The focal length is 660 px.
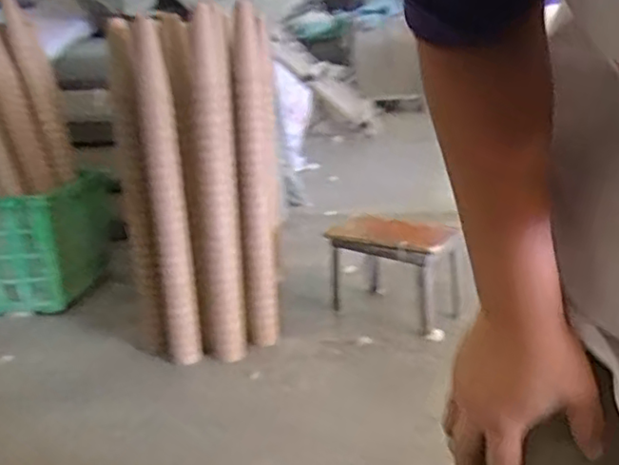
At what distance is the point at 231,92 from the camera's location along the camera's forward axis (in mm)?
1463

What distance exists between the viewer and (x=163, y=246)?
59.30 inches

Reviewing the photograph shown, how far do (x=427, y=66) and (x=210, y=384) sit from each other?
1.194 meters

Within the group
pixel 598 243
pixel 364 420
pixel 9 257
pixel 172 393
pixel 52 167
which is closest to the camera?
pixel 598 243

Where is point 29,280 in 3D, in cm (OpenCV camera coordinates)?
(-79.8, 13.5, 186.8)

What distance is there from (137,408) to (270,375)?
1.015 ft

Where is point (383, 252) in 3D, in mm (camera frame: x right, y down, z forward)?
(197, 53, 1743)

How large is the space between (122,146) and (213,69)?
0.920 feet

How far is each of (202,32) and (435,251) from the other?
730 mm

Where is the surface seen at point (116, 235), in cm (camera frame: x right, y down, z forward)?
(-62.0, 0.9, 210.7)

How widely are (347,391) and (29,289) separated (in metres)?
1.011

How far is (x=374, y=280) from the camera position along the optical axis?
1.921 meters

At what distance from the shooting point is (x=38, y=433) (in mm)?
1427

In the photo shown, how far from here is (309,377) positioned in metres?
1.471

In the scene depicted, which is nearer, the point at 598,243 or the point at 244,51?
the point at 598,243

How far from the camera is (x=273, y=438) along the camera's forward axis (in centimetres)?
126.1

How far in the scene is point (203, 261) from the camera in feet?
5.079

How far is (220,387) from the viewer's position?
1485 millimetres

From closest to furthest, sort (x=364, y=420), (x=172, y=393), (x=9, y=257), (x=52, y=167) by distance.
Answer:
(x=364, y=420) < (x=172, y=393) < (x=9, y=257) < (x=52, y=167)

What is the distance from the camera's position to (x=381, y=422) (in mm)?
1314

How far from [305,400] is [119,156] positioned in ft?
2.244

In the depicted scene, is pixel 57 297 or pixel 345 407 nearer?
pixel 345 407

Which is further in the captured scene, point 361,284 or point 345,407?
point 361,284
